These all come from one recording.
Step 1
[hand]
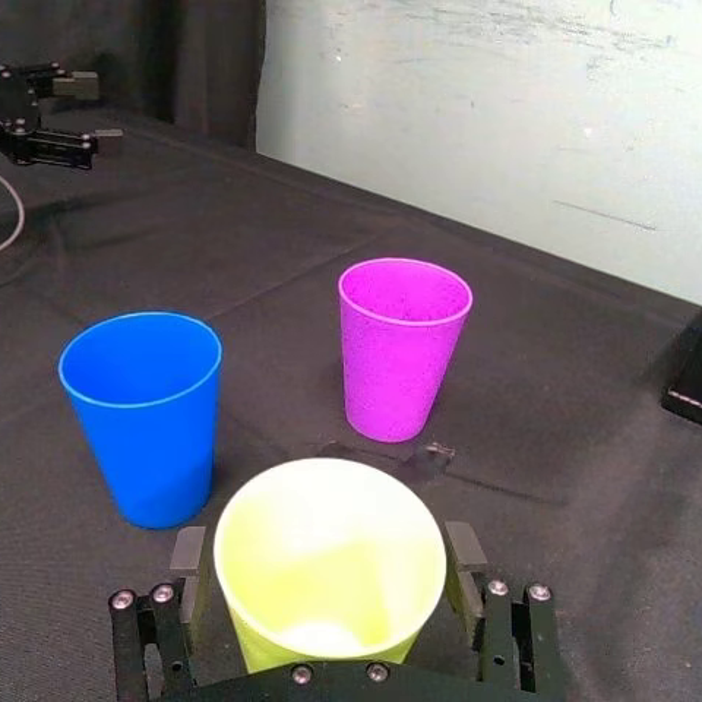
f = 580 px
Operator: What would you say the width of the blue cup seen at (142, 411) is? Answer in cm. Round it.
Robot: 6 centimeters.
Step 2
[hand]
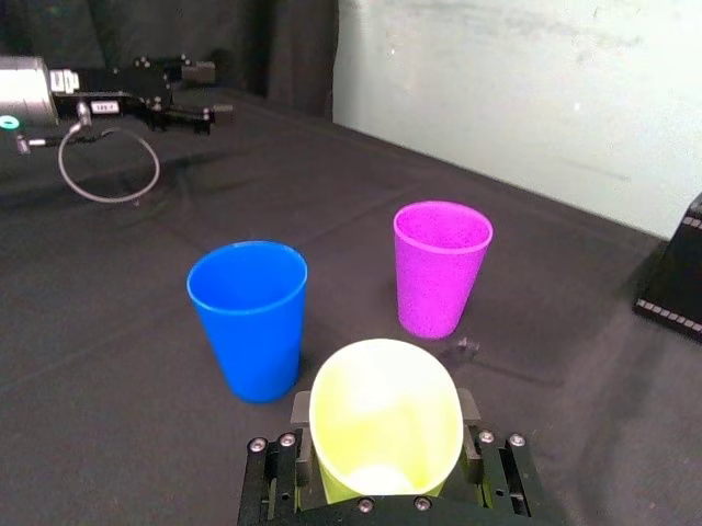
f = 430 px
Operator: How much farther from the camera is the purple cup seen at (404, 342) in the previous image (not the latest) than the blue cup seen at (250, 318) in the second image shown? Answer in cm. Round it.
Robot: 5 centimeters.
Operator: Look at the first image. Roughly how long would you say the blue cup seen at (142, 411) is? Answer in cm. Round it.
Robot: 9 centimeters.
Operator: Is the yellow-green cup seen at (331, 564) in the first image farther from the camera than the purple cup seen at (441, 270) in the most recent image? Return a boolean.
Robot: False
